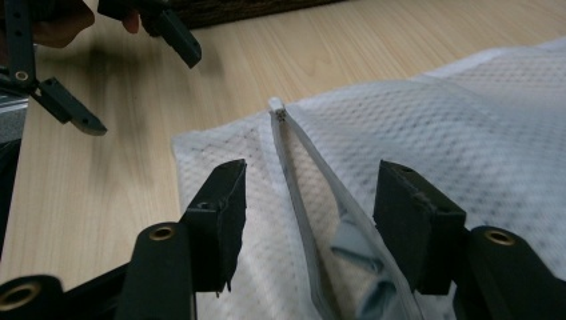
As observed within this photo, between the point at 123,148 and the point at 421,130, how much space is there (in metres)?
0.211

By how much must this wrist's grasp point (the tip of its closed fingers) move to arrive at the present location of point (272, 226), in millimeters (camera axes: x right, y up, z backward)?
(-15, -35, -71)

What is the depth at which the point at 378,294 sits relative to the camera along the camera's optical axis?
15.7 centimetres

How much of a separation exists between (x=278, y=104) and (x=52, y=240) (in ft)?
0.560

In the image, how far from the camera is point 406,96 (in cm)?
20.5

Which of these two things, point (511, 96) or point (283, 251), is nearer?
point (283, 251)

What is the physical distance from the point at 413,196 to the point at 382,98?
14.7cm

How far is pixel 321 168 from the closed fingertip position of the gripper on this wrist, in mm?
77

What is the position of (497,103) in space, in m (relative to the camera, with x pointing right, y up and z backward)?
(0.164, 0.043, -0.220)

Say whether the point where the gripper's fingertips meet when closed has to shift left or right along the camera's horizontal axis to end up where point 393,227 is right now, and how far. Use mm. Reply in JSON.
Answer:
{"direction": "right", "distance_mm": 25}

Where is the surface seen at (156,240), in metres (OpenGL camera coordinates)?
(-0.028, -0.018, -0.064)

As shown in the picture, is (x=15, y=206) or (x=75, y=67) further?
(x=75, y=67)

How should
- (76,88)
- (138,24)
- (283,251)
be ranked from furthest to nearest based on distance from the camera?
(76,88) → (138,24) → (283,251)

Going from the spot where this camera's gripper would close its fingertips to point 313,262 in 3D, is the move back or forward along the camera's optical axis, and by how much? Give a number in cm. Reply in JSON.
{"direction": "forward", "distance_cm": 5.4}

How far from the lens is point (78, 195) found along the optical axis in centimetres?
19.6

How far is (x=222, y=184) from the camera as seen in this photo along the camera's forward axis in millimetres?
83

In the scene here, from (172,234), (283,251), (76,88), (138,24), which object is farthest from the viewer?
(76,88)

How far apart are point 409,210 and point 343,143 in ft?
0.355

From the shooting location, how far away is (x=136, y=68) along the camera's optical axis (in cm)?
26.3

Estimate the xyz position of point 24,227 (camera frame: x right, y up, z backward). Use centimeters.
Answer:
(-16.5, -4.3, -18.5)

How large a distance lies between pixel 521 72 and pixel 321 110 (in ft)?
0.620

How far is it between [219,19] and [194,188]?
7.19 inches

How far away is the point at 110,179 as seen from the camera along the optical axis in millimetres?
203

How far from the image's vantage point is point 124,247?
0.178m

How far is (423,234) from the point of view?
0.071 meters

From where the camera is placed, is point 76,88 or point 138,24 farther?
point 76,88

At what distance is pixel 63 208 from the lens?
7.54 inches
